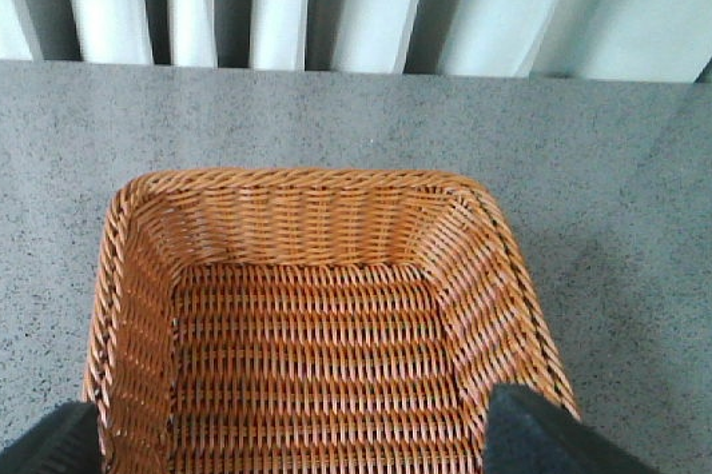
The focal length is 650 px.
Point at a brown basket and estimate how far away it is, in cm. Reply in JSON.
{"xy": [306, 330], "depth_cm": 40.9}
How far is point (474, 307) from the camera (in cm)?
40.3
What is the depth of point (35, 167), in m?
0.494
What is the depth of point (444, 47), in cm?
62.5
